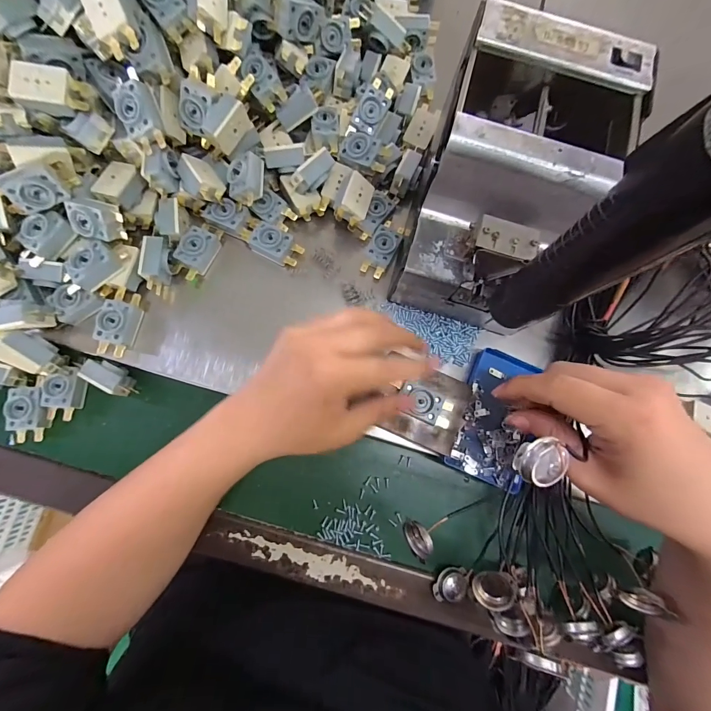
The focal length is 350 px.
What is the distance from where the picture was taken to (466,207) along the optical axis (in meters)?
0.267

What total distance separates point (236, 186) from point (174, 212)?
6.2 centimetres

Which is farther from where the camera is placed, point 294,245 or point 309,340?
point 294,245

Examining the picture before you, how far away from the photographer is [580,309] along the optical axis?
32.9 cm

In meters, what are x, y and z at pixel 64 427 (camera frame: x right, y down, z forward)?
(-0.273, 0.068, 0.328)

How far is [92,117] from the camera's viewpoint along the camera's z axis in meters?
0.276

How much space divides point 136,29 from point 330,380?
305mm

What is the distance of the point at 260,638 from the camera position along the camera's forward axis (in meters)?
0.279

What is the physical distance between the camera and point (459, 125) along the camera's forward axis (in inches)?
8.32

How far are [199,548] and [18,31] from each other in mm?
426

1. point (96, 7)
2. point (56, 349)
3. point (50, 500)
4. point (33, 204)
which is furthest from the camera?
point (50, 500)

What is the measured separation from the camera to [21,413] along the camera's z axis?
0.308 metres

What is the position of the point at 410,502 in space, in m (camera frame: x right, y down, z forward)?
(0.052, 0.140, 0.332)

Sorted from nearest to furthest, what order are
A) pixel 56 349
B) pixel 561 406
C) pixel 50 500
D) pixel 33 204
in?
1. pixel 561 406
2. pixel 33 204
3. pixel 56 349
4. pixel 50 500

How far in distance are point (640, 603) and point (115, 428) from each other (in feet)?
1.477

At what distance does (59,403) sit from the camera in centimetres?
31.3

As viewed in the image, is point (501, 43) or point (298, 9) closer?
point (501, 43)

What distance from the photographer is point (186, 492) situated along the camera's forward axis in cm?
25.8

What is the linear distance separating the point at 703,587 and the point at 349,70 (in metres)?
0.483

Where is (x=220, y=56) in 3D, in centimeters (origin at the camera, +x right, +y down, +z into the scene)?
(-12.1, -26.8, 30.9)

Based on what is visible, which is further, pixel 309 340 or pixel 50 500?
pixel 50 500

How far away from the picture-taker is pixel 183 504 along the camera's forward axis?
0.859 ft

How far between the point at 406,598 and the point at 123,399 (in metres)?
0.320
